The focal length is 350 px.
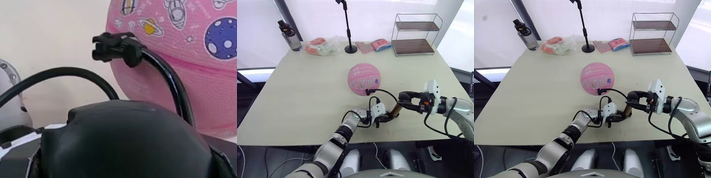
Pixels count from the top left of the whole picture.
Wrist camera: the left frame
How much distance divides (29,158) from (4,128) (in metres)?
0.16

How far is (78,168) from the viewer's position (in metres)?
0.07

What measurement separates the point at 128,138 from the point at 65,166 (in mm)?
15

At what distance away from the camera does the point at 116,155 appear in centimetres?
7.1

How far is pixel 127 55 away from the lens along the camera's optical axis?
22.3 centimetres

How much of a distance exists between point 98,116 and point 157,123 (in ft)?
0.04

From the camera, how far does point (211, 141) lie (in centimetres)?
8.8

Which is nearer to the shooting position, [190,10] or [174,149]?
[174,149]

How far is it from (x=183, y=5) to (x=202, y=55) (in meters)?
0.03

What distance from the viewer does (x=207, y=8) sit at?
227mm

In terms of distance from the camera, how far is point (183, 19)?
9.05 inches

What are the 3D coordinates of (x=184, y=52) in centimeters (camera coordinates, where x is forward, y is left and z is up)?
(23.1, -4.2, 2.3)

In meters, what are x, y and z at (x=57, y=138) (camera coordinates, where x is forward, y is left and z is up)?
(0.077, 0.014, -0.011)

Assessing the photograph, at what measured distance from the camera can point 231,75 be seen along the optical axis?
0.23 metres

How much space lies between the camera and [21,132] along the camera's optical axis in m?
0.23

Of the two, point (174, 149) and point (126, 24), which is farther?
point (126, 24)

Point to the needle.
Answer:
(113, 49)
